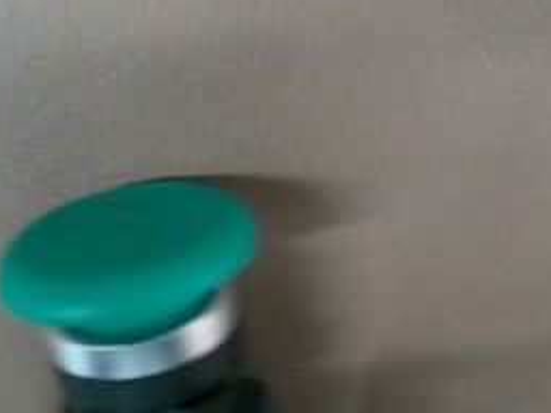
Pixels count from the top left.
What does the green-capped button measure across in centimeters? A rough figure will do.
4

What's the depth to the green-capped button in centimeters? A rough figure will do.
11

